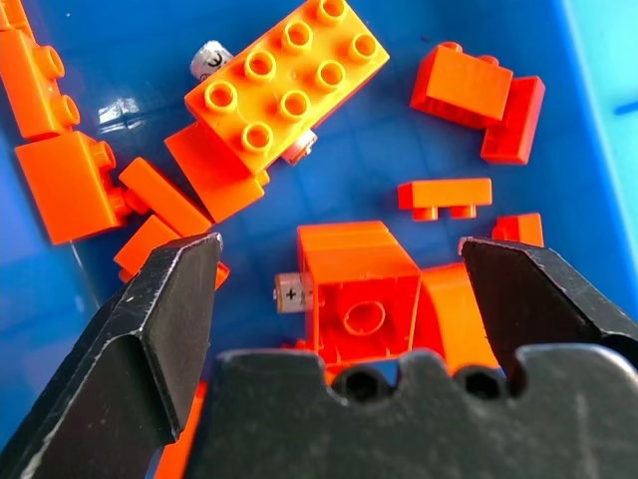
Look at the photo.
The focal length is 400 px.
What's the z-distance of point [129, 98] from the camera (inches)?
Around 5.7 inches.

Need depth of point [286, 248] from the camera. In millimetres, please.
Around 154 millimetres.

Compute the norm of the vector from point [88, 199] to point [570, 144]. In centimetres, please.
Around 18.3 centimetres.

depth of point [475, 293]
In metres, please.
Around 0.101 metres.

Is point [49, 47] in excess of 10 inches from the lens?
No.

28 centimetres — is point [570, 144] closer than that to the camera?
Yes.

